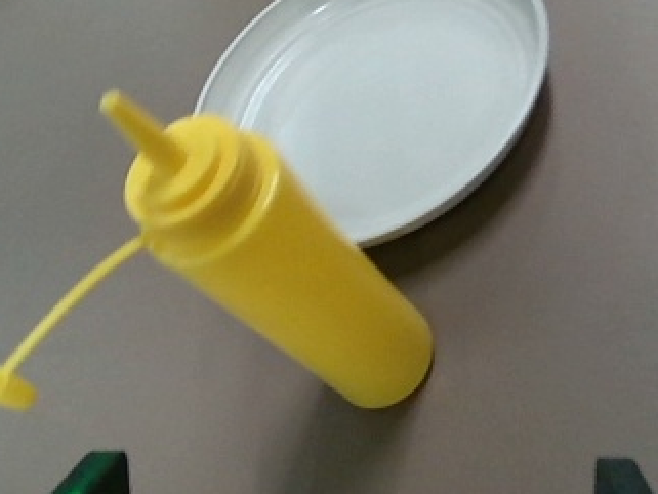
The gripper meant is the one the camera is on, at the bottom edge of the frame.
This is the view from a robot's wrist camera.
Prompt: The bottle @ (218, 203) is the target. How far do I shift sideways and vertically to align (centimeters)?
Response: 4.4 cm to the left, 4.9 cm up

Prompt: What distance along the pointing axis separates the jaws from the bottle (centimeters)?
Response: 5.7 cm

